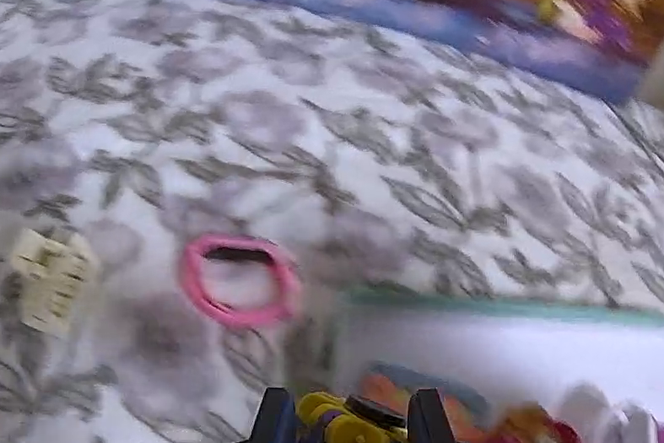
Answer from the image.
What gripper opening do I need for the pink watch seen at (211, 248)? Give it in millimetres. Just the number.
66
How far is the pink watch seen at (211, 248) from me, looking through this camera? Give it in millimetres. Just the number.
283
